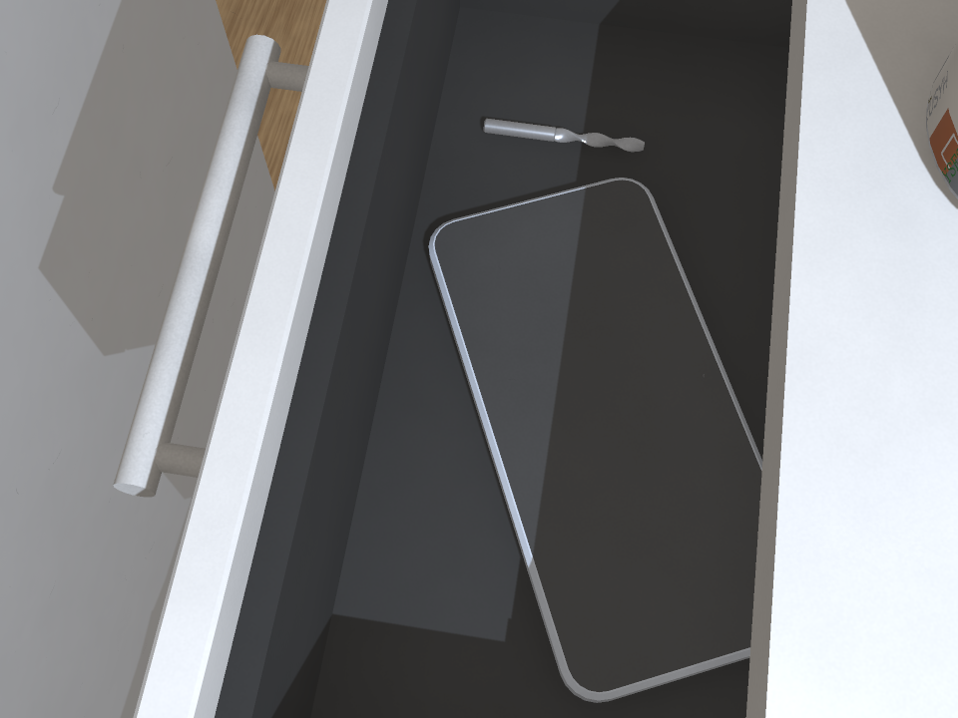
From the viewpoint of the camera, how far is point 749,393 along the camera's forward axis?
0.361 meters

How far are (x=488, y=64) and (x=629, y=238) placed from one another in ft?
0.293

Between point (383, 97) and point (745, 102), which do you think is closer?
point (383, 97)

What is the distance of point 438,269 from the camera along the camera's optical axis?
1.215 ft

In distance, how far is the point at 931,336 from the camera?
242 mm

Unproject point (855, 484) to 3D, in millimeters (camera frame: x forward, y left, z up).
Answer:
(229, -75, -25)

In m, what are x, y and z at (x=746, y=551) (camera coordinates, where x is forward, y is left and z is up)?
(0.332, -0.077, -0.056)

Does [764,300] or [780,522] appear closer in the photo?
[780,522]

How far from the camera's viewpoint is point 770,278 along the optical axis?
0.377 meters

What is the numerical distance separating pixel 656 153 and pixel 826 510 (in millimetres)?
198

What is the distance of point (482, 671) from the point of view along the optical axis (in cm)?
32.7

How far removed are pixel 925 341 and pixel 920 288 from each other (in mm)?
12

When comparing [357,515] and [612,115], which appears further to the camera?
[612,115]

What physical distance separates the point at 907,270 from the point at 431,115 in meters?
0.189

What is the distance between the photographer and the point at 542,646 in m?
0.330

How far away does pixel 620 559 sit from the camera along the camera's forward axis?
0.332 metres

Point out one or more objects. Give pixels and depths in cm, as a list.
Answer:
- phone [608,433]: 34.7 cm

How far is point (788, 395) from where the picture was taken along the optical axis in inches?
9.32
